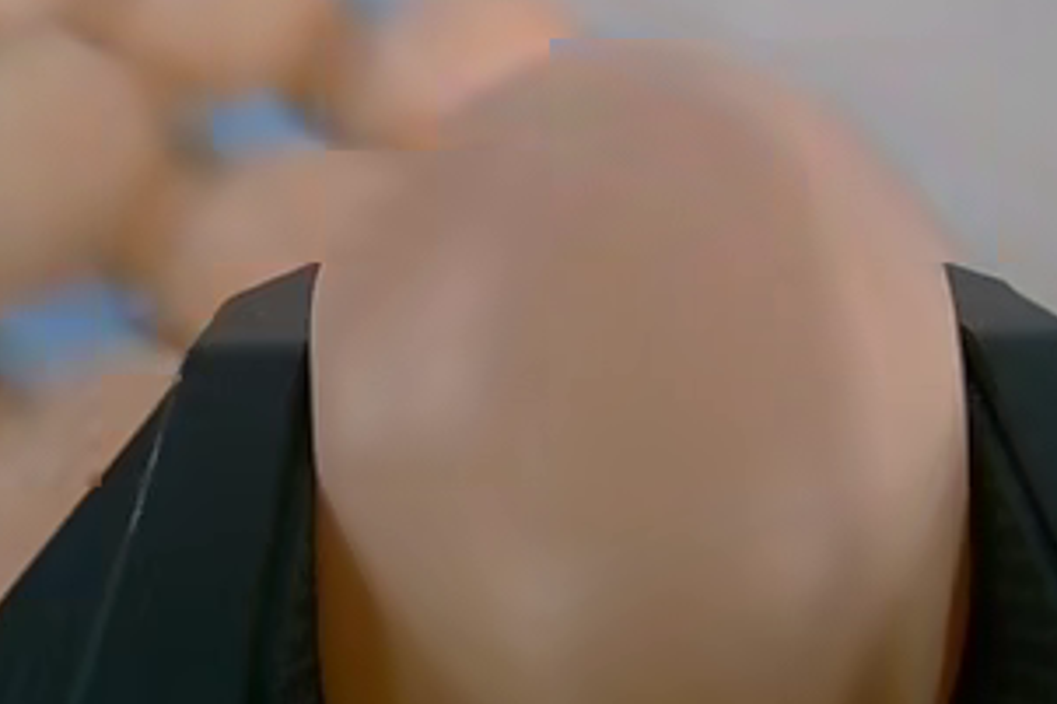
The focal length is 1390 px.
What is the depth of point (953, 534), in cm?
6.8
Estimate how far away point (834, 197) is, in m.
0.074
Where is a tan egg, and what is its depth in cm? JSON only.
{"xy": [638, 355], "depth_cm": 6.7}
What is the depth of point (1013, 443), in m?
0.068
